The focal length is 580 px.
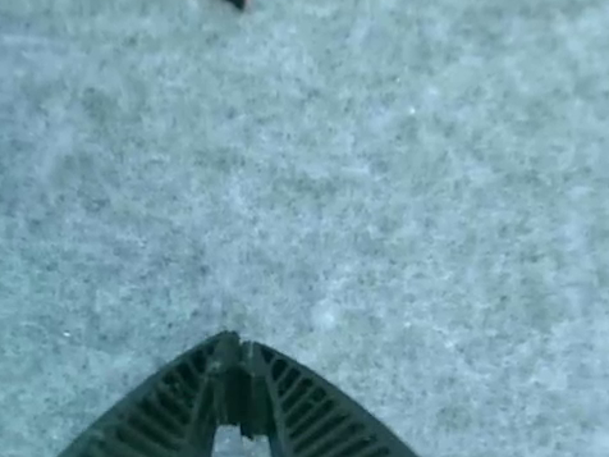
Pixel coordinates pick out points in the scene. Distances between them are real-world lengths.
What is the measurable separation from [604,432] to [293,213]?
0.086 metres

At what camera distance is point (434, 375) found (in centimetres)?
13.2

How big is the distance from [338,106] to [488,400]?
0.251 feet

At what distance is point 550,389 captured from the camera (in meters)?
0.131

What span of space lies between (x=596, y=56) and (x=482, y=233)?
5.1 centimetres

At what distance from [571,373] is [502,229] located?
0.036 metres

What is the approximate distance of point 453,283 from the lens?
5.28 inches

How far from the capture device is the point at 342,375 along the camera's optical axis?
0.132 m

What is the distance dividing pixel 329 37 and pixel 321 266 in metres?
0.056

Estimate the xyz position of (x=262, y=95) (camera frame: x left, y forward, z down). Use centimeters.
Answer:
(1.0, 14.1, -3.2)

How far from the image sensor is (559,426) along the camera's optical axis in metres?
0.130

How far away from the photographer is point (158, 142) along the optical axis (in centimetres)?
14.0

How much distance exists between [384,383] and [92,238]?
3.02 inches

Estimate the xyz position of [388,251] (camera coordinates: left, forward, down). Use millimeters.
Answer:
(-20, 135, 5)

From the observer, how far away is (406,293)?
0.134 m

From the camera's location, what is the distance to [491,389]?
13.1 cm

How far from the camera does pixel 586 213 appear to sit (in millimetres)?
136

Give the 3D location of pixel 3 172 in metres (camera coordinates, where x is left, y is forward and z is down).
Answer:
(0.073, 0.140, -0.014)
